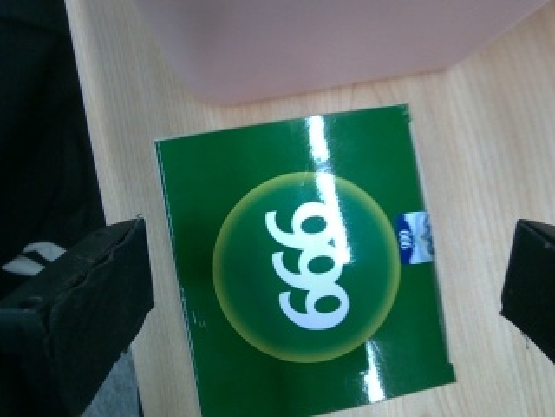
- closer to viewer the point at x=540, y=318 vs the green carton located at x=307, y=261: The point at x=540, y=318.
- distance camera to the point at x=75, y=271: 7 cm.
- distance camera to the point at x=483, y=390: 19 cm.
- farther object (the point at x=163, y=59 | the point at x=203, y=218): The point at x=163, y=59.
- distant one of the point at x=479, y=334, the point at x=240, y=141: The point at x=479, y=334.
